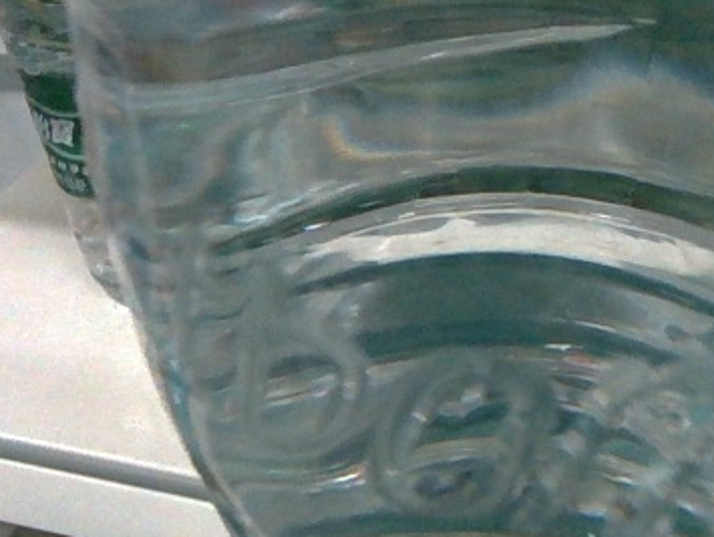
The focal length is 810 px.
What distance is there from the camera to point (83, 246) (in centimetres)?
36.3

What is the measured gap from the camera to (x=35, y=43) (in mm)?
298

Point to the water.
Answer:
(574,290)

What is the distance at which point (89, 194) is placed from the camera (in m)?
0.336

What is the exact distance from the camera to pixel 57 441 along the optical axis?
0.319 meters

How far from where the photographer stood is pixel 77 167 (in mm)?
330

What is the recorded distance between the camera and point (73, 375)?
1.144ft
